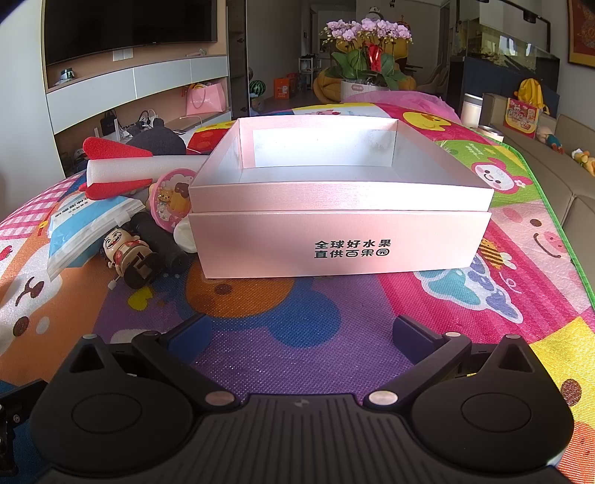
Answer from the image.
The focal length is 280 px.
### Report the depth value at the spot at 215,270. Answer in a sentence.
The spot at 215,270 is at a depth of 0.185 m.

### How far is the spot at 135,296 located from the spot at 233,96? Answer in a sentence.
The distance separating the spot at 135,296 and the spot at 233,96 is roughly 2.596 m.

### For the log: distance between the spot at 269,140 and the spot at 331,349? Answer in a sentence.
The direct distance between the spot at 269,140 and the spot at 331,349 works out to 0.258 m.

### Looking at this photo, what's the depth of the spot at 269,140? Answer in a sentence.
The spot at 269,140 sits 0.314 m from the camera.

